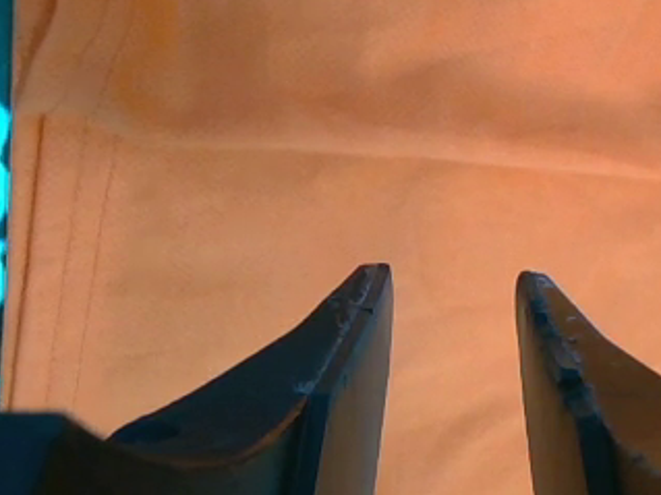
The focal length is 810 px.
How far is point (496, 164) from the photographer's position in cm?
21.6

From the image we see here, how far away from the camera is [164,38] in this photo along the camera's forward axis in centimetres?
17.2

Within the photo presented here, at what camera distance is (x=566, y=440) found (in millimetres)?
73

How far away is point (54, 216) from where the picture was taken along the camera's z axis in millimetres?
190

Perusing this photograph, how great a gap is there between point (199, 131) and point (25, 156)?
3.5 centimetres

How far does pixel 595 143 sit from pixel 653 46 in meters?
0.032

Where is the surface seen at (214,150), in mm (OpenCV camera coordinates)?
(-26, -23, 191)

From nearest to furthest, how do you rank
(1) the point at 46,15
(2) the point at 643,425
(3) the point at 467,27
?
1. (2) the point at 643,425
2. (1) the point at 46,15
3. (3) the point at 467,27

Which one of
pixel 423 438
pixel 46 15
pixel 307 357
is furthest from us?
pixel 423 438

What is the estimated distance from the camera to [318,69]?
183mm

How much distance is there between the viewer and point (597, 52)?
0.205m

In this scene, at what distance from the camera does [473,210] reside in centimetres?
22.8

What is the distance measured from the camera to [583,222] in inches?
9.64

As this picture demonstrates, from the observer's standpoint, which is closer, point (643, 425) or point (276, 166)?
point (643, 425)

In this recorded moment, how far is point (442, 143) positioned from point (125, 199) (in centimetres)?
7.7

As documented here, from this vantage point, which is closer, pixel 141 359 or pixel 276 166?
pixel 276 166

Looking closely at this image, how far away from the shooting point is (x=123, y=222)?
0.197 m

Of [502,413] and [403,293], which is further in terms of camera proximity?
[502,413]

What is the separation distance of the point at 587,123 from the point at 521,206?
0.105 feet

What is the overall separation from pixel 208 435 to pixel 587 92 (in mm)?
168

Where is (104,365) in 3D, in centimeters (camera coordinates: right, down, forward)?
(-5.6, 2.9, 21.9)

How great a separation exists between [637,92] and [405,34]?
77 mm

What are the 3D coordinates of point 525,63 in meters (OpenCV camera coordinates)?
(0.050, -0.047, 0.200)
